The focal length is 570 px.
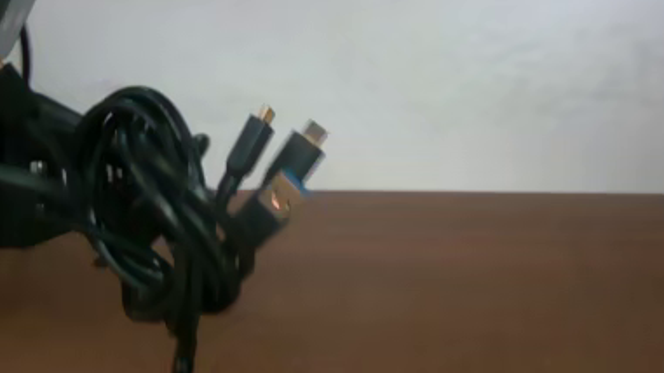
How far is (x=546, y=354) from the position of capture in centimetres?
51.4

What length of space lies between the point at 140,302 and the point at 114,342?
452 millimetres

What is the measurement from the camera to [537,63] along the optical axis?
659mm

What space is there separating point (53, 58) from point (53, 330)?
399 mm

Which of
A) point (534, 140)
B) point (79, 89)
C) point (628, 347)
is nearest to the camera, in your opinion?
point (628, 347)

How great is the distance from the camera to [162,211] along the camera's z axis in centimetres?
19.3

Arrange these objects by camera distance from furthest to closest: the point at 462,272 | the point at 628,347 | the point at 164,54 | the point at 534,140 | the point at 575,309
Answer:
1. the point at 164,54
2. the point at 534,140
3. the point at 462,272
4. the point at 575,309
5. the point at 628,347

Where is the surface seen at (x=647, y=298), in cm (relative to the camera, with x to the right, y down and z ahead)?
(31.2, 11.1, 55.5)

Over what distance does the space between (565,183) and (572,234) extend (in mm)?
92

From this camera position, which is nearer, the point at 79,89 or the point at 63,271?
the point at 63,271

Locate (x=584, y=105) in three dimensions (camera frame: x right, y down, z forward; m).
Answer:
(0.295, -0.094, 0.670)

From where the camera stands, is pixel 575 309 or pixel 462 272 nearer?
pixel 575 309

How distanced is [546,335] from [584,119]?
0.281m

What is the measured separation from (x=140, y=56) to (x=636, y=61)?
2.019ft

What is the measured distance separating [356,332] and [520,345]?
158 mm

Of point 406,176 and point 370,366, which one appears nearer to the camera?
point 370,366

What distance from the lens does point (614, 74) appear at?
645 mm

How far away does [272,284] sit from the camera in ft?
2.144

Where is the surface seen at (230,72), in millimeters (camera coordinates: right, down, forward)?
(-134, -150, 758)

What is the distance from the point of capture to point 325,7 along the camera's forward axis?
0.687 metres

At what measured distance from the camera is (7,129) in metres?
0.238

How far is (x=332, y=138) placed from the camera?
2.531 ft

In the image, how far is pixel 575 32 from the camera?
0.633 metres
